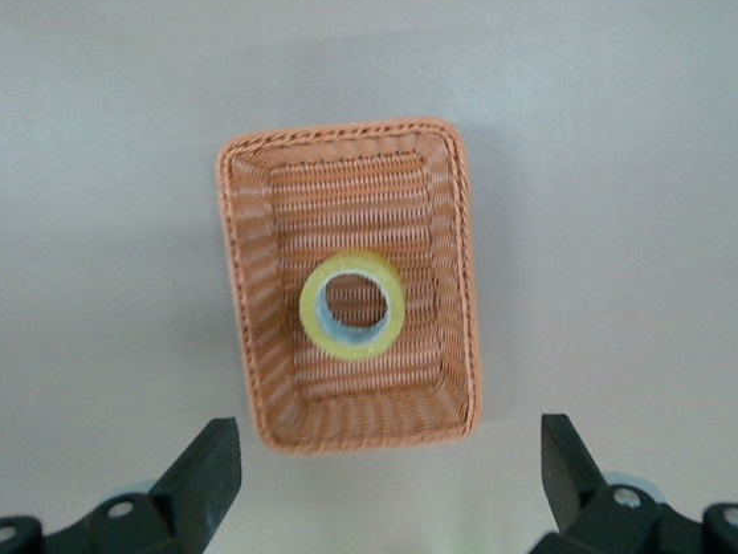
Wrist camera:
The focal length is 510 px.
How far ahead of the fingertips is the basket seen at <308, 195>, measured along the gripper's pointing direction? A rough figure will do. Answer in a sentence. Depth-wise, along the approach, the basket seen at <308, 195> lies in front of the fingers by 41 cm.
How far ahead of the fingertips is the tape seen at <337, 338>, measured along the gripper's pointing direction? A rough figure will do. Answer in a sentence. Depth-wise, along the approach, the tape seen at <337, 338> lies in front of the fingers by 38 cm.
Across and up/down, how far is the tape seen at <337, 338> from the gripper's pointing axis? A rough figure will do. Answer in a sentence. In the gripper's own frame, pointing the fingers straight at the tape seen at <337, 338> calls for a shift of 8 cm left and 9 cm down.
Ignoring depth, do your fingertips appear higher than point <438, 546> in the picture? Yes.
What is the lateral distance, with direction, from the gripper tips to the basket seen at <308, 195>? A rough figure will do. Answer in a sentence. Lining my fingers up with the basket seen at <308, 195> takes a sideways move of 11 cm left.
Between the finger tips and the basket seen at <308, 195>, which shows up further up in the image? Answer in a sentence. The basket seen at <308, 195> is further up in the image.
